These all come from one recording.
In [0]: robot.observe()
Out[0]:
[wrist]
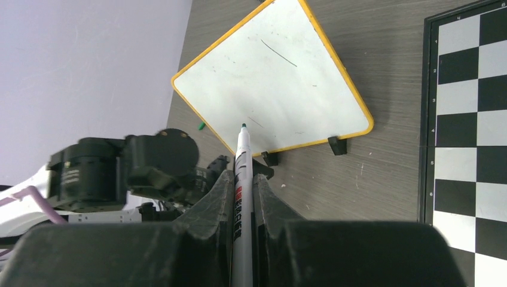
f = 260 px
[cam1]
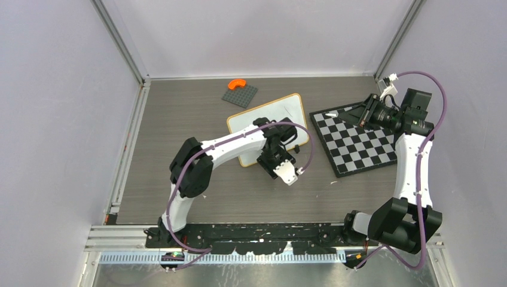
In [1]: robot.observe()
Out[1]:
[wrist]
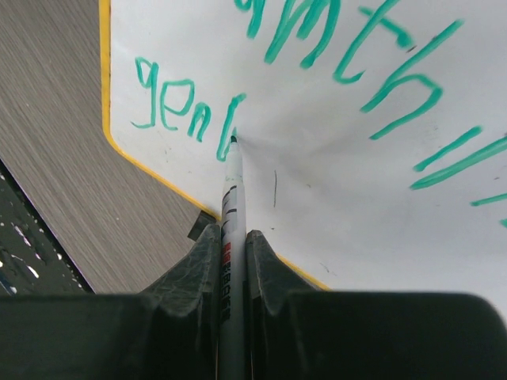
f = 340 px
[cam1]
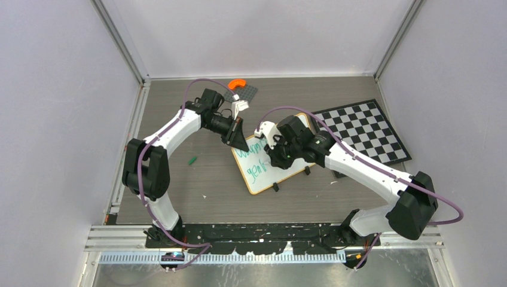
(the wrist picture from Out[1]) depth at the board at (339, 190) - 17.6 centimeters
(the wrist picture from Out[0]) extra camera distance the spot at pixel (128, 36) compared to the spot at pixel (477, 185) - 57.6 centimeters
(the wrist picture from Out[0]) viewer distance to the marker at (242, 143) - 16.0 centimeters
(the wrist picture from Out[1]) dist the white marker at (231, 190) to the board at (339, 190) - 6.0 centimeters
